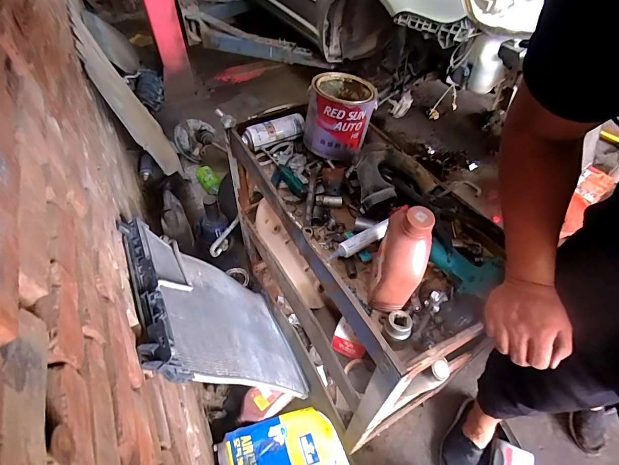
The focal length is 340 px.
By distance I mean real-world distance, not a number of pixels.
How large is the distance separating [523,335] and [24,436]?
1.899ft

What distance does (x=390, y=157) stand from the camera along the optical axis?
0.78 meters

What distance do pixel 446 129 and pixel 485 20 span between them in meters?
1.14

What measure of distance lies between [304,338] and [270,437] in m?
0.32

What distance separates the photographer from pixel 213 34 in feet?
7.00

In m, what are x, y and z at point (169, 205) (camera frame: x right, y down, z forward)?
(-0.555, -0.105, 1.350)

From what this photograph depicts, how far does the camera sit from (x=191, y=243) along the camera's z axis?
1417 mm

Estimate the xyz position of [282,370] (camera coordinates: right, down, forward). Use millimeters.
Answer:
(-86, 438, 1080)

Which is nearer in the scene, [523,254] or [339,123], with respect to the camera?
[523,254]

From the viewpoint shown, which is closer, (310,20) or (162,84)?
(310,20)

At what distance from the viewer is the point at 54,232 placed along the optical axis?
1.386 ft

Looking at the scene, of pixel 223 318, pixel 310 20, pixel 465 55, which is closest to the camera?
pixel 223 318

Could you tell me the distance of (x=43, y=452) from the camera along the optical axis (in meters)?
0.26

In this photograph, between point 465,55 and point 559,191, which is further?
point 465,55

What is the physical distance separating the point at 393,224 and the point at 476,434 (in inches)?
35.65

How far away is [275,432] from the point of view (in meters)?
1.06

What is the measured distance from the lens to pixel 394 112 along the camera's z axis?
1829mm

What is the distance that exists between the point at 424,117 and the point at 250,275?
1684 millimetres

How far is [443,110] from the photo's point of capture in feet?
7.58

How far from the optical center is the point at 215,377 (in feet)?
2.38

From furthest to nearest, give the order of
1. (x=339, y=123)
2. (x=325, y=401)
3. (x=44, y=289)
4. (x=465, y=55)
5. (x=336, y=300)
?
(x=465, y=55), (x=325, y=401), (x=339, y=123), (x=336, y=300), (x=44, y=289)

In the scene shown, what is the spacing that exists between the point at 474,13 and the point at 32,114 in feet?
4.23

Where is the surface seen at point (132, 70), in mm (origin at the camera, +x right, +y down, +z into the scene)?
(-1214, -1107, 2322)
